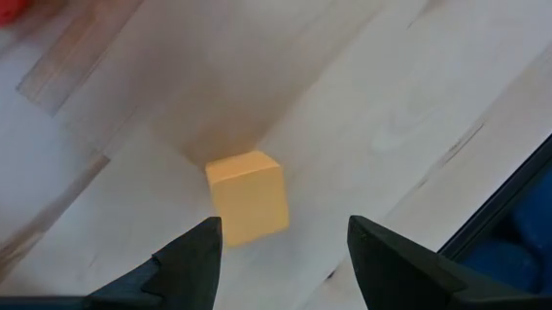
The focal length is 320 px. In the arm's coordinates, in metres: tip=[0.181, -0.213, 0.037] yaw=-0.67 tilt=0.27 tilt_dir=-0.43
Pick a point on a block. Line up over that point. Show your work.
Block: pixel (244, 176)
Going straight down, the gripper lands at: (274, 213)
Error right in the image ≈ -0.012 m
Error up in the image ≈ 0.016 m
Image right, in the arm's axes = (cos(yaw), sin(yaw)) = (cos(-0.67), sin(-0.67)) = (0.784, -0.621)
Image up, in the arm's axes = (-sin(yaw), cos(yaw)) = (0.621, 0.784)
Move = error right * image right + error up * image up = -0.012 * (0.784, -0.621) + 0.016 * (0.621, 0.784) = (0.001, 0.020) m
Goal = tip + move = (0.181, -0.213) + (0.001, 0.020) = (0.182, -0.193) m
Distance to move = sqrt(0.001^2 + 0.020^2) = 0.02002 m
Lined up already (within 0.02 m)? 0.02002 >= 0.02, so no
